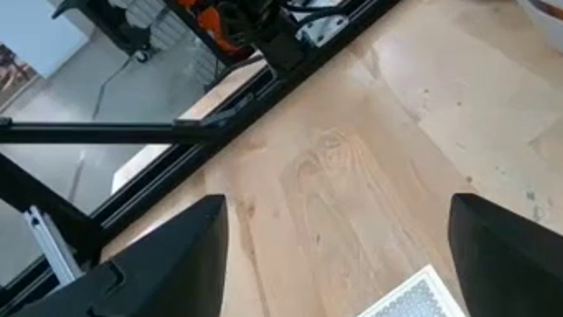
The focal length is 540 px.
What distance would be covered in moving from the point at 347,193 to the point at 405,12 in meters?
0.25

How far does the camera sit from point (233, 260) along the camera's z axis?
0.52 m

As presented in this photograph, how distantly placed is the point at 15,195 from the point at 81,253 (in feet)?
0.37

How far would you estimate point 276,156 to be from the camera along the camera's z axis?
58.4 centimetres

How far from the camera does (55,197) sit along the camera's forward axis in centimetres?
68.3

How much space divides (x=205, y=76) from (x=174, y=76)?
728 millimetres

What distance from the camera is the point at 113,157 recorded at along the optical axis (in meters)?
3.47

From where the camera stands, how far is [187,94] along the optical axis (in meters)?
3.16

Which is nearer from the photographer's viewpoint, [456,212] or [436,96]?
[456,212]

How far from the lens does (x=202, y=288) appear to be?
0.281 ft

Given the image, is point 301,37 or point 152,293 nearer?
point 152,293

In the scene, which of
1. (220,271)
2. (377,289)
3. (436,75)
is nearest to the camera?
(220,271)

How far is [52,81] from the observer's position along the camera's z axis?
507.7 centimetres

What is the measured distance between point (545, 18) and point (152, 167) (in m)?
0.52

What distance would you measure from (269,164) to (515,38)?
275 mm

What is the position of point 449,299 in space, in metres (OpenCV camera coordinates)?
(0.099, 0.082, 0.317)

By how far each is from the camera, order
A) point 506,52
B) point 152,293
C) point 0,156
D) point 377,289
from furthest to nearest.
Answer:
point 0,156, point 506,52, point 377,289, point 152,293

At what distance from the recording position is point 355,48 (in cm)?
62.5

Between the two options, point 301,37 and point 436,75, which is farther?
point 301,37

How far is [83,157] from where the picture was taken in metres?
3.83

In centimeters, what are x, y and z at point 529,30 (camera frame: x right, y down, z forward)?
(21.2, -11.0, 44.7)

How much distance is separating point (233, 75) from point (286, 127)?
0.21m

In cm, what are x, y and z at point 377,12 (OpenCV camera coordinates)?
(11.5, -17.6, 62.8)
